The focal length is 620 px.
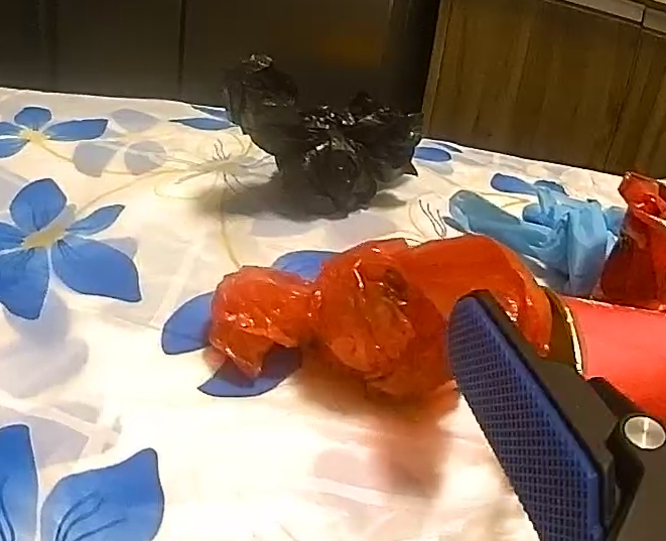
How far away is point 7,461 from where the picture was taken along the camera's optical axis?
0.175 metres

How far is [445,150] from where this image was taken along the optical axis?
1.519ft

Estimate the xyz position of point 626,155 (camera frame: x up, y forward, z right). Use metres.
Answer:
(0.148, 0.876, 0.458)

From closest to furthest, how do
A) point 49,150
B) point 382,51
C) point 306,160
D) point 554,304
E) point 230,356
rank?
point 554,304, point 230,356, point 306,160, point 49,150, point 382,51

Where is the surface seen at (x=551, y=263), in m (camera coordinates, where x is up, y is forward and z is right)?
(-0.001, 0.325, 0.119)

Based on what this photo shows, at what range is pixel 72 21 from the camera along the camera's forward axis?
3.452 feet

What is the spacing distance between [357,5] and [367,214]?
561 millimetres

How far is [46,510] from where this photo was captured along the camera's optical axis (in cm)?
16.7

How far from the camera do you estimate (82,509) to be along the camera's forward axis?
17.2 cm

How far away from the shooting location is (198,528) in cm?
18.0

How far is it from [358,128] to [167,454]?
210mm

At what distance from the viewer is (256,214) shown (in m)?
0.338

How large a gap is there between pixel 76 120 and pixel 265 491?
30.7 cm

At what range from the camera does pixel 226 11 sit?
900 millimetres

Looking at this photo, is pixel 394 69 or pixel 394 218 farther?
pixel 394 69

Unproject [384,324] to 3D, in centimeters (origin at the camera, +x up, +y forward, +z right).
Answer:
(-1.9, 21.1, 1.8)

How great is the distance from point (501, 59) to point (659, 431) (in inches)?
35.52

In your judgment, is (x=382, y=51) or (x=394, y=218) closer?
(x=394, y=218)

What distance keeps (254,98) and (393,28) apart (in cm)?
60.3

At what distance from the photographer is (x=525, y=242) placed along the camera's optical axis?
1.103ft

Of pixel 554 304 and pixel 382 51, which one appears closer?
pixel 554 304

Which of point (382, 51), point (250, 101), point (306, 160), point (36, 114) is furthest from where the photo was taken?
point (382, 51)

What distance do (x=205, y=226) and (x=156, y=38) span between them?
0.797 metres
